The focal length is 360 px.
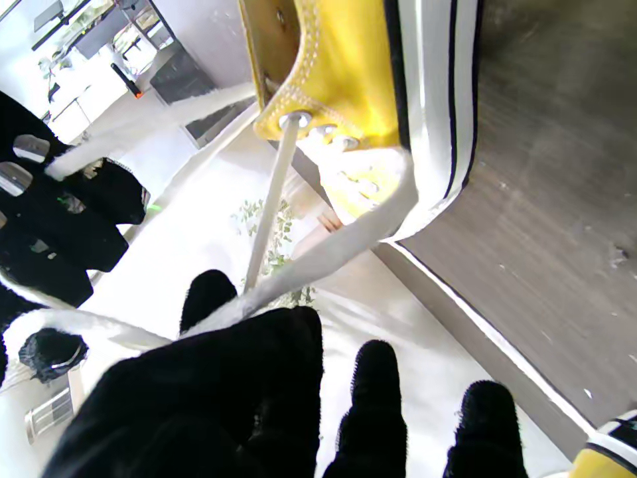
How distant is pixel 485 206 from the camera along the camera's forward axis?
0.604ft

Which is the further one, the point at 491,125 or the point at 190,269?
the point at 190,269

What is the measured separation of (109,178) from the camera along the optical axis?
145 millimetres

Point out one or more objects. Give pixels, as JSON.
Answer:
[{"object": "white lace", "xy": [323, 256]}]

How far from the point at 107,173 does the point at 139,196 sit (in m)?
0.01

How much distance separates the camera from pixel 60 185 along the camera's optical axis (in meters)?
0.13

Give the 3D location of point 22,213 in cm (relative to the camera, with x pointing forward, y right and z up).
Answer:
(12.1, -10.9, 1.0)

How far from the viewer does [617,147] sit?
107 mm

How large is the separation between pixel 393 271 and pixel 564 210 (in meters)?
0.36

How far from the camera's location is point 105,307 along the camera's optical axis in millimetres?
629

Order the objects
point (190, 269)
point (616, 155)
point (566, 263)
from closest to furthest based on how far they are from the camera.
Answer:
point (616, 155), point (566, 263), point (190, 269)

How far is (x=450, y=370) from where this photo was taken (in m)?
0.44

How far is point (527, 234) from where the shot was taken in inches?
6.66

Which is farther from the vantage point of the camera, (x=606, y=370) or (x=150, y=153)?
(x=150, y=153)

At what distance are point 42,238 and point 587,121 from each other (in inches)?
7.10

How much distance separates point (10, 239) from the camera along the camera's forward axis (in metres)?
0.12

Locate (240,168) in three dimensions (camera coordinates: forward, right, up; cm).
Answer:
(68.5, -15.1, 13.3)

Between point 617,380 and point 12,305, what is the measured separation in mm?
270
